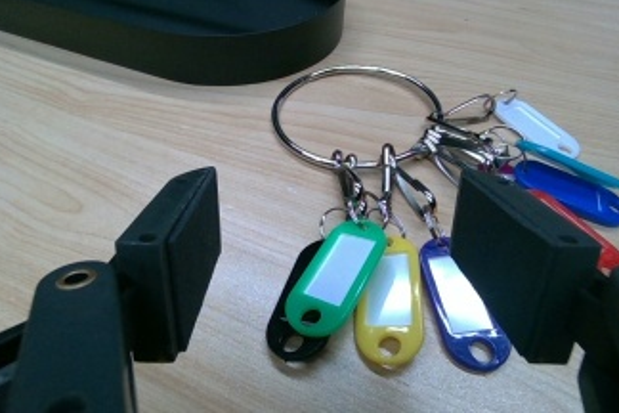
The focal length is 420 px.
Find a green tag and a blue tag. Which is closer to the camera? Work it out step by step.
Green tag: pixel (327, 289), depth ~ 13.3 cm
Blue tag: pixel (595, 203), depth ~ 17.0 cm
Comparison: 13.3 < 17.0
Answer: green tag
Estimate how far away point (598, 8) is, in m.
0.32
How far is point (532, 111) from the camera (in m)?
0.21
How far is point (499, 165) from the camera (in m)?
0.17
